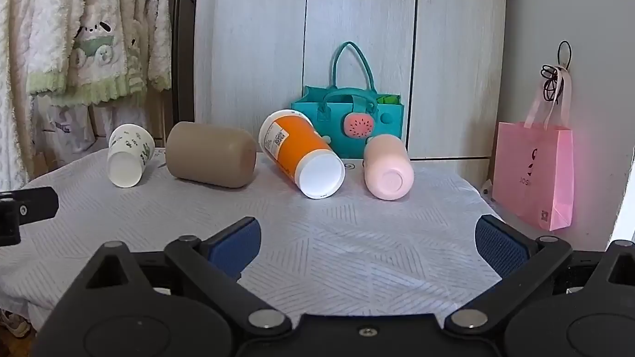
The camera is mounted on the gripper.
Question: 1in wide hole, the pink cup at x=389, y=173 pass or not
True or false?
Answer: false

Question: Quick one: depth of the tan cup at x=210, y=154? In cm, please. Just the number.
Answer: 38.7

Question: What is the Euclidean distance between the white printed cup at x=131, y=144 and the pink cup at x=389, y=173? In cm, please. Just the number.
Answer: 34.4

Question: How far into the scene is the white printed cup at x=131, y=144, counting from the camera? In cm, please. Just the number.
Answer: 37.8

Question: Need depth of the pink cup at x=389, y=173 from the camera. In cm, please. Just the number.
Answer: 40.7

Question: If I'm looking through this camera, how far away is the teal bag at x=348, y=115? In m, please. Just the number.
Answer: 0.881

